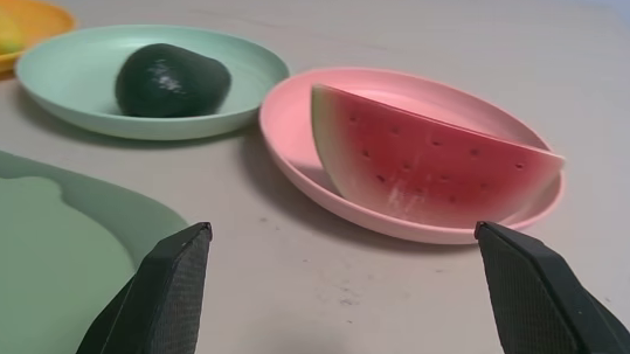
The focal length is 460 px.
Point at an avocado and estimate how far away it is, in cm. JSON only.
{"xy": [165, 80], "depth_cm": 27.9}
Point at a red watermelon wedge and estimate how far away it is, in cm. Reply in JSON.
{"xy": [407, 165], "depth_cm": 23.5}
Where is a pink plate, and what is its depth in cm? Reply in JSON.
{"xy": [284, 111], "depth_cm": 31.7}
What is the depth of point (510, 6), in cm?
76.6
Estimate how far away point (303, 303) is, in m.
0.211
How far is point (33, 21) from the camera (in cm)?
42.3
